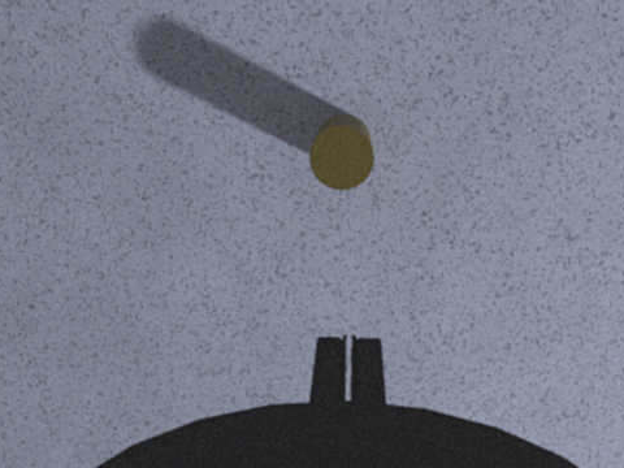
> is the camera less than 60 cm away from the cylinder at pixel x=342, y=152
Yes.
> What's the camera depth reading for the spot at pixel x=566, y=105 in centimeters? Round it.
32 cm.
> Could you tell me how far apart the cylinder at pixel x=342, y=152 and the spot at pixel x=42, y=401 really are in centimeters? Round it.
24 cm.
